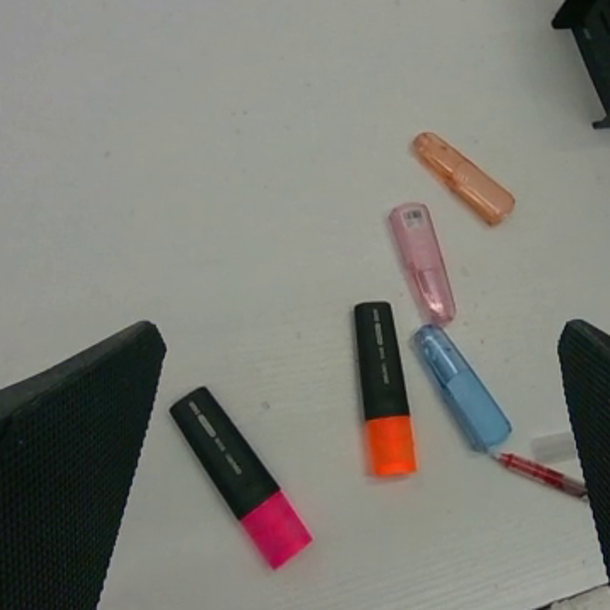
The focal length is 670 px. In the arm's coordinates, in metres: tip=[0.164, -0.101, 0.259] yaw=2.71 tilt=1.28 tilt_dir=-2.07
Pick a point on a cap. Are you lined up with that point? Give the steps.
Cap: at (391, 452)
Going straight down, the gripper lands at: (274, 487)
Offset right in the picture: about 0.066 m
Offset up in the picture: about 0.020 m
Picture right, in the arm's axes = (cos(yaw), sin(yaw)) = (cos(2.71), sin(2.71)) = (-0.908, 0.418)
Picture up, in the arm's axes = (-sin(yaw), cos(yaw)) = (-0.418, -0.908)
Move = offset right * picture right + offset up * picture up = 0.066 * (-0.908, 0.418) + 0.020 * (-0.418, -0.908) = (-0.068, 0.009) m
Target = tip + move = (0.164, -0.101) + (-0.068, 0.009) = (0.096, -0.092) m
Length of the move = sqrt((-0.068)^2 + 0.009^2) = 0.069 m
Lined up (within 0.02 m)? 0.069 >= 0.02, so no
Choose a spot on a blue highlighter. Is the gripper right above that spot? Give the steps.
Blue highlighter: at (486, 427)
Going straight down, the gripper lands at: (274, 487)
Offset right in the picture: about 0.125 m
Offset up in the picture: about 0.037 m
Picture right, in the arm's axes = (cos(yaw), sin(yaw)) = (cos(2.71), sin(2.71)) = (-0.908, 0.418)
Picture up, in the arm's axes = (-sin(yaw), cos(yaw)) = (-0.418, -0.908)
Move = offset right * picture right + offset up * picture up = 0.125 * (-0.908, 0.418) + 0.037 * (-0.418, -0.908) = (-0.129, 0.019) m
Target = tip + move = (0.164, -0.101) + (-0.129, 0.019) = (0.035, -0.082) m
Length of the move = sqrt((-0.129)^2 + 0.019^2) = 0.130 m
Lined up (within 0.02 m)? 0.130 >= 0.02, so no
